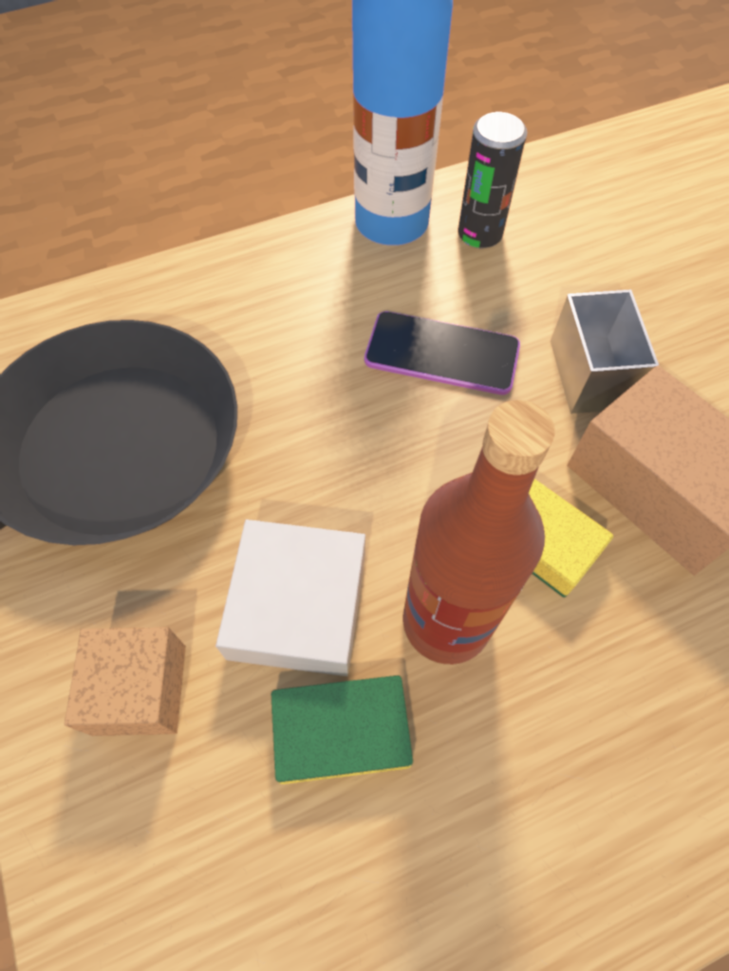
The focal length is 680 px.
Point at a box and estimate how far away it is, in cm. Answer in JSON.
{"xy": [126, 682], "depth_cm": 49.1}
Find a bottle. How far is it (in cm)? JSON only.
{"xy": [478, 540], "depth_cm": 36.7}
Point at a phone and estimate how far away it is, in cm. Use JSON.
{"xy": [443, 352], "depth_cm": 69.4}
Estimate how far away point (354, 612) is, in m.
0.531
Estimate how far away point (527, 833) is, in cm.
49.9
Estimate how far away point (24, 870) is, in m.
0.486
